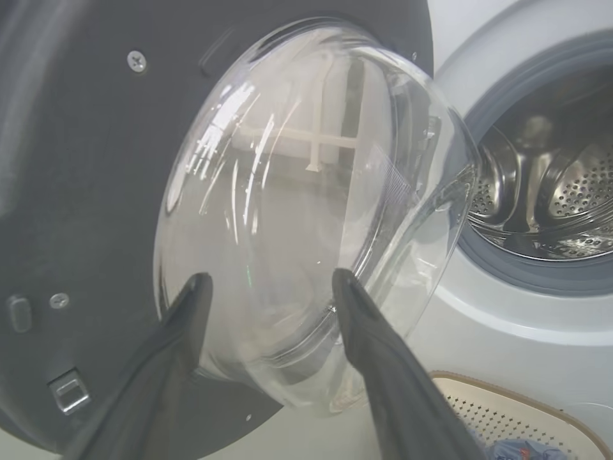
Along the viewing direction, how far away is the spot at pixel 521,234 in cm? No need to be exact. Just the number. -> 48
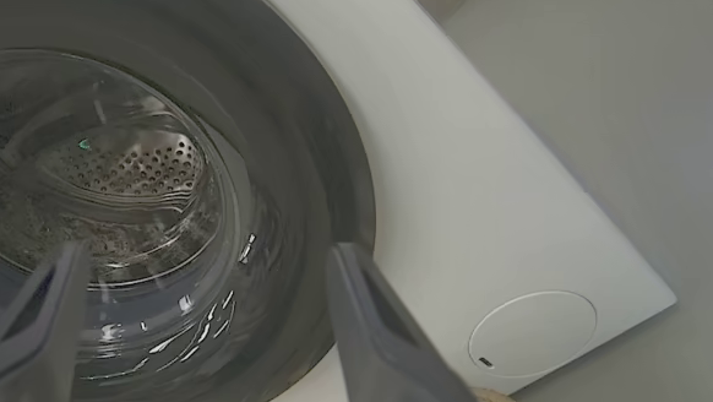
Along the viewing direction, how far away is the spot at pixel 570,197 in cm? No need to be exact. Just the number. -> 51
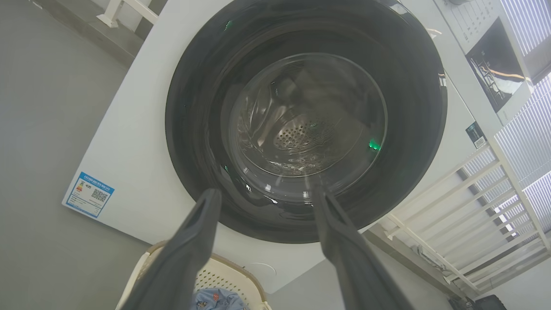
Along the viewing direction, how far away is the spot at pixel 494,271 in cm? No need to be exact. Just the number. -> 206
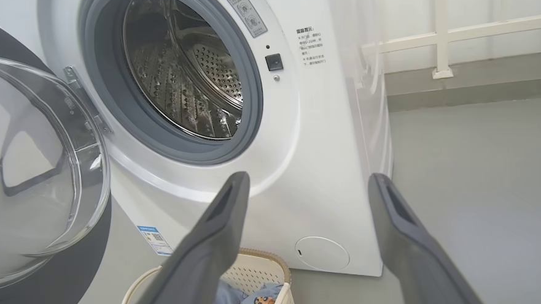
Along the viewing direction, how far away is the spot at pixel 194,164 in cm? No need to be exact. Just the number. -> 61
